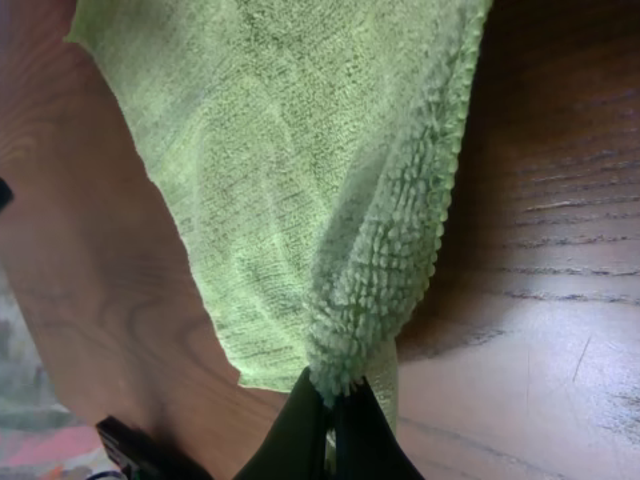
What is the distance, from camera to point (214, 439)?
401 mm

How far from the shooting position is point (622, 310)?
0.135m

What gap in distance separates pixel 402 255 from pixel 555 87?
80mm

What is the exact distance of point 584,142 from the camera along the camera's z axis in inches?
5.02

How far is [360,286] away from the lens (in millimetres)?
93

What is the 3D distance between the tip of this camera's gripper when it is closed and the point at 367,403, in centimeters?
2.3

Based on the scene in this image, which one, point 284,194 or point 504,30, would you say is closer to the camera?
point 504,30

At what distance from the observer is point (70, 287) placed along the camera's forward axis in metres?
0.573

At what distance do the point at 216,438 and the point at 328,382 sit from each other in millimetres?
360

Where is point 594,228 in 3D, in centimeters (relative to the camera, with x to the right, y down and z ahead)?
(8.6, -0.4, 13.3)

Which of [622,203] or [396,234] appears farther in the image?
[622,203]

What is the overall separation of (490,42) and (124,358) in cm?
50.9

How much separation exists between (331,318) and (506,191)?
0.089 meters

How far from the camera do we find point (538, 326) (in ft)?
0.511

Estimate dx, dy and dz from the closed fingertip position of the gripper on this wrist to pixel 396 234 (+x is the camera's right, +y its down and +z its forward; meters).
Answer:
(0.015, -0.036, 0.001)

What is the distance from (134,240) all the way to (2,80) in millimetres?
294

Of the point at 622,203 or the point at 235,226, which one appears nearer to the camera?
the point at 622,203

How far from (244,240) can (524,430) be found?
0.170 meters

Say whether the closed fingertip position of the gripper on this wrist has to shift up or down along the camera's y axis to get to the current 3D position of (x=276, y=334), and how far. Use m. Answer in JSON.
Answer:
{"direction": "down", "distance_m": 0.022}

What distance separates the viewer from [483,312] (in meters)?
0.169

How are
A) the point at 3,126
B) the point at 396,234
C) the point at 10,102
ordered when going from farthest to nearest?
1. the point at 3,126
2. the point at 10,102
3. the point at 396,234

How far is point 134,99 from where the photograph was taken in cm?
29.5

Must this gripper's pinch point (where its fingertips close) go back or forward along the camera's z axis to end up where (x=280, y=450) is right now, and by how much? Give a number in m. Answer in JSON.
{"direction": "back", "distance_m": 0.034}

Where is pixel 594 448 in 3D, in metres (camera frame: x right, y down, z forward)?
(0.101, 0.077, 0.156)

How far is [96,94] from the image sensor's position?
1.118 ft

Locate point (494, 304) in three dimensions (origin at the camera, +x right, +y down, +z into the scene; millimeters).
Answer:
(67, 25, 165)

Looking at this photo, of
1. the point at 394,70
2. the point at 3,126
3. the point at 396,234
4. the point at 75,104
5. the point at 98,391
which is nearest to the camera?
the point at 396,234
